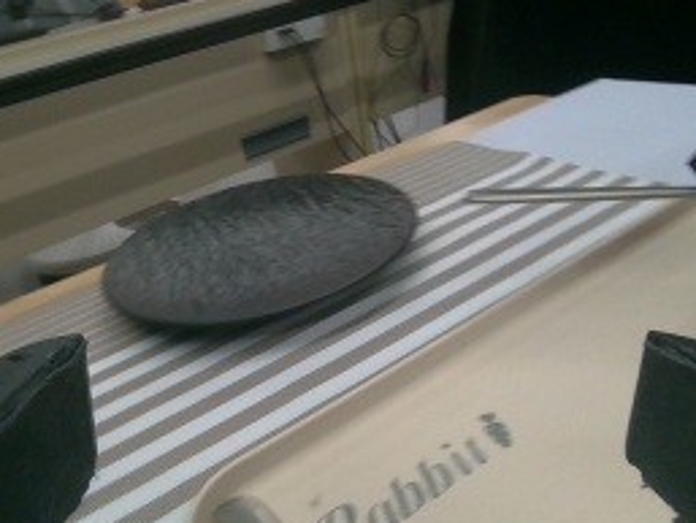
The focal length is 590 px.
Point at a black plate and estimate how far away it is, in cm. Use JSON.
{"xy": [264, 247], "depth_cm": 40.2}
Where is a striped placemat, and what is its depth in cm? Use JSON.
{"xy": [196, 391], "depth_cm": 29.5}
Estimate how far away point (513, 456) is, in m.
0.220
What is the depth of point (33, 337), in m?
0.381
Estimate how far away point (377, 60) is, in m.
1.663
